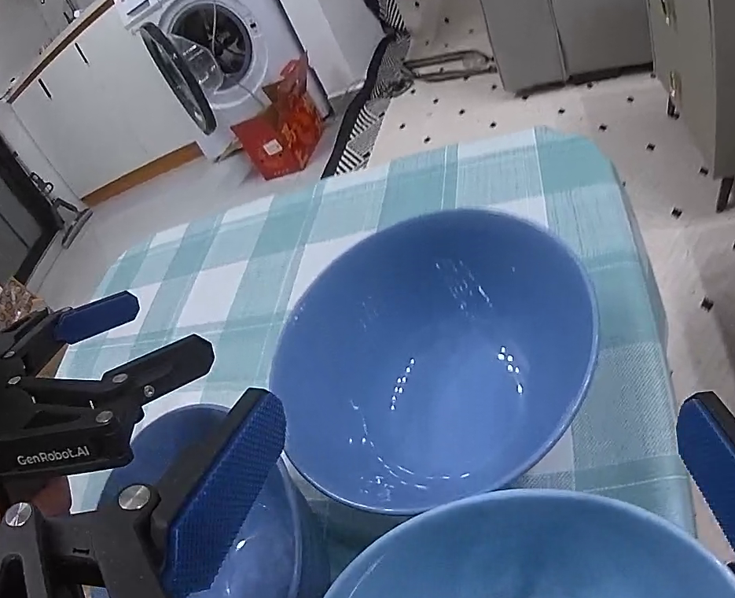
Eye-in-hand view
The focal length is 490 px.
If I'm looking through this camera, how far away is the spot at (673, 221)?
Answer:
781 mm.
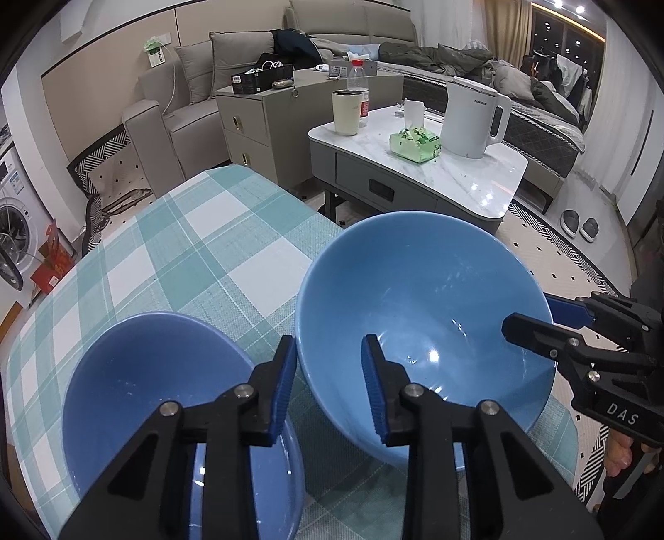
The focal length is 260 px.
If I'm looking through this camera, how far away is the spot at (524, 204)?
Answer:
1055 mm.
